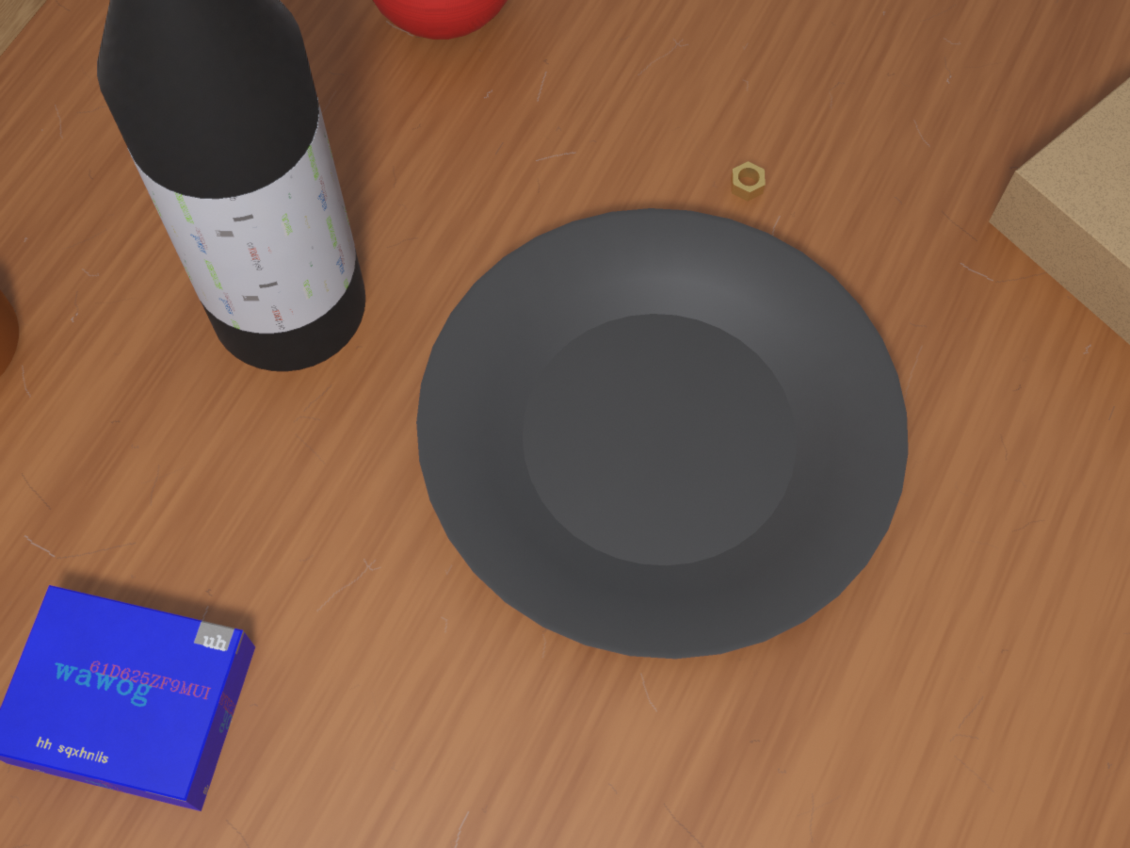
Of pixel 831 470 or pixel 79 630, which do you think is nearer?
pixel 79 630

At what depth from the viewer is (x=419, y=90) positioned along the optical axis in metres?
0.741

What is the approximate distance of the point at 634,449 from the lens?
25.77 inches

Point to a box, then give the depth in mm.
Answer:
[123,697], 581 mm

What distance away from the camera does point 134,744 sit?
22.58 inches

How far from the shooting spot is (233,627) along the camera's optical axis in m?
0.594

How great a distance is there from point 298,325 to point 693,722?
0.248 m

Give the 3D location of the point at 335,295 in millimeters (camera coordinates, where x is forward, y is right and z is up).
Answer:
(639, -104, 58)

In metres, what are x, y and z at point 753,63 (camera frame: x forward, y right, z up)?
(0.750, 0.100, 0.192)

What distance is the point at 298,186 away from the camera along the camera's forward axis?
55.4 centimetres

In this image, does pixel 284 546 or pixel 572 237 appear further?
pixel 572 237

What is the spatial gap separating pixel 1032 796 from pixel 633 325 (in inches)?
10.89

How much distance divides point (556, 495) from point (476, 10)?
0.255m

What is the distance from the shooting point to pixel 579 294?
0.681m

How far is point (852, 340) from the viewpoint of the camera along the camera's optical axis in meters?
0.661

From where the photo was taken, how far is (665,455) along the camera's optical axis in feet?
2.144

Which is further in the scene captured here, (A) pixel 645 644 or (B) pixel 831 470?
(B) pixel 831 470

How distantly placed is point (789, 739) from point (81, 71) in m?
0.497
